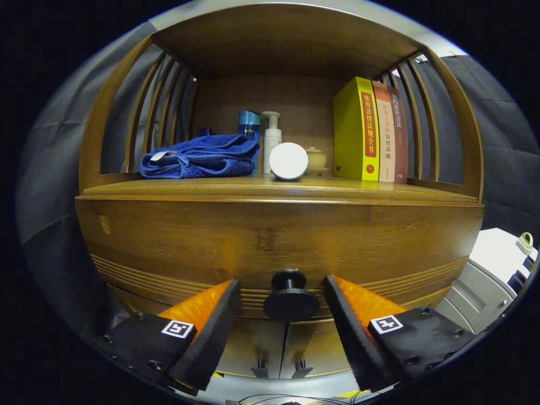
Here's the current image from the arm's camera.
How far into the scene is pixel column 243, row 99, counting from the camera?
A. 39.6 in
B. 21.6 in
B.
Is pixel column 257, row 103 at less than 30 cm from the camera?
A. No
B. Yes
A.
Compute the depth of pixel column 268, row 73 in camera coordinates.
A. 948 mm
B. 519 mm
B.
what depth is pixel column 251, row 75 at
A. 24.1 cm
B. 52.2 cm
B.
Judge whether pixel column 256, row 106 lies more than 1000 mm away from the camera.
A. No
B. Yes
A.
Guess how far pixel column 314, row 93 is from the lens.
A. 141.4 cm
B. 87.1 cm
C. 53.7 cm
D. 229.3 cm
C.
